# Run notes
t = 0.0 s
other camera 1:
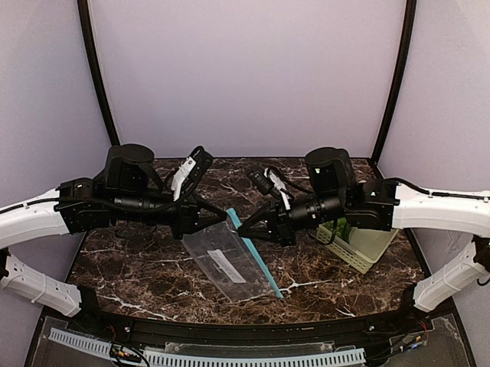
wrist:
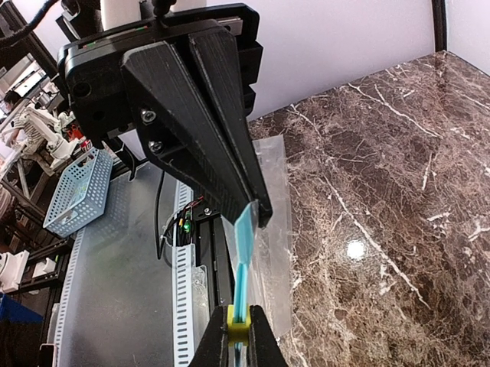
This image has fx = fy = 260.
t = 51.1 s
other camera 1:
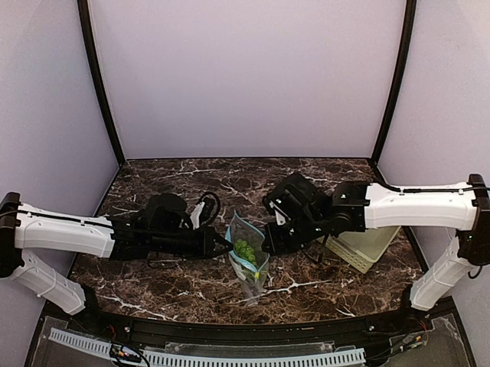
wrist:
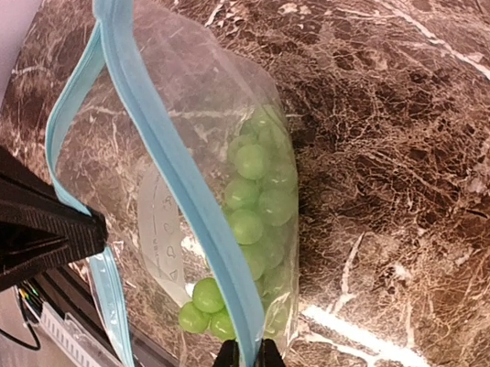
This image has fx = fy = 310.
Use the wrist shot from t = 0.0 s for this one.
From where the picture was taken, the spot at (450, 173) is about 33.2 cm away.
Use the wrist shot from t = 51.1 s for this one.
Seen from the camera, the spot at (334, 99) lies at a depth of 21.8 cm.
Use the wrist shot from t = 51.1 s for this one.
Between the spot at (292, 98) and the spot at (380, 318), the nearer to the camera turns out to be the spot at (380, 318).
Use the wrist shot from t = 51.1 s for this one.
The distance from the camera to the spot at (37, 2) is 42.6 cm.
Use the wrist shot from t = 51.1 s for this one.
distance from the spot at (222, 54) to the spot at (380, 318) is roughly 24.5 cm
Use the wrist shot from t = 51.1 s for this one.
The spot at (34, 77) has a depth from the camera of 39.6 cm.
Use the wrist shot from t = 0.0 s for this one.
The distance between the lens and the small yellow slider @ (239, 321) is 8.0 cm.
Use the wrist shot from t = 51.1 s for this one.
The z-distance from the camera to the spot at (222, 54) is 25.5 cm.
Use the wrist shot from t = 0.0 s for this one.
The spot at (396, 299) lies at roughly 27.2 cm from the camera.
